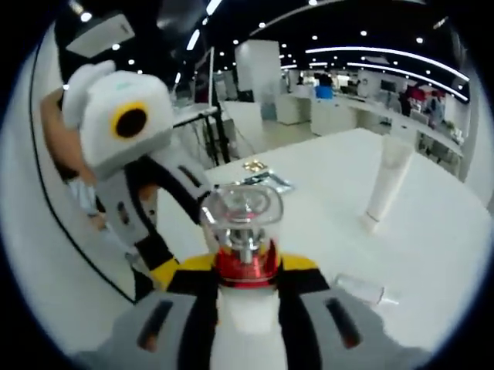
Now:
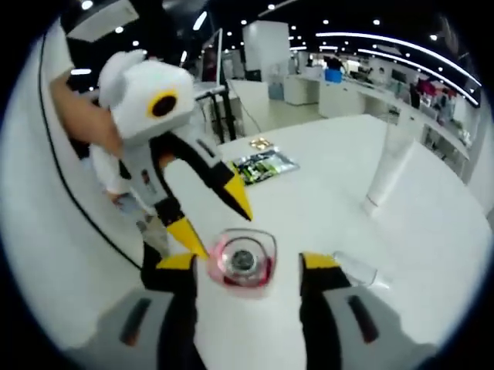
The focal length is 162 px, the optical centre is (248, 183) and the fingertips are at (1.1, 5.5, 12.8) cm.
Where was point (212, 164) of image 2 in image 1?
[197, 195]
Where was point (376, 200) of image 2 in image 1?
[376, 215]
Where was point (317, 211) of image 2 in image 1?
[316, 233]
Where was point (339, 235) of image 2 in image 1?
[341, 256]
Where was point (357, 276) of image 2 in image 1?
[362, 296]
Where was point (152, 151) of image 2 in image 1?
[128, 180]
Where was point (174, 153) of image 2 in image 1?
[156, 182]
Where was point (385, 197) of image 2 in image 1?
[386, 211]
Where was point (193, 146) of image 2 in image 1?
[174, 174]
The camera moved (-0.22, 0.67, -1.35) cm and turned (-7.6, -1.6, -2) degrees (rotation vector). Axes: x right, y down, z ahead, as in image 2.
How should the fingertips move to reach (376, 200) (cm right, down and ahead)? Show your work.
Same point in image 1: (376, 215)
Lens distortion: too large to triangulate
Depth by eye ≈ 23.4 cm
Right of the camera ≈ 24.2 cm
Down from the camera ≈ 3.2 cm
From the fingertips = (right, down, depth) - fingertips = (24.2, 3.2, 23.4) - (1.1, 5.5, 12.8) = (23.1, -2.3, 10.6) cm
Would closing now pinch that exact spot? no
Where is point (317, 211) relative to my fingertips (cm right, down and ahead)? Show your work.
Same point in image 1: (316, 233)
Lens distortion: small
With the camera's turn undone = (316, 233) rotated by (7.6, 1.6, 2) degrees = (318, 213)
Parallax in y = 213 - 211 = 2 px, too small to triangulate
Depth by eye ≈ 29.1 cm
Right of the camera ≈ 13.5 cm
Down from the camera ≈ 5.5 cm
From the fingertips = (right, down, depth) - fingertips = (13.5, 5.5, 29.1) - (1.1, 5.5, 12.8) = (12.4, 0.0, 16.3) cm
Would closing now pinch that exact spot? no
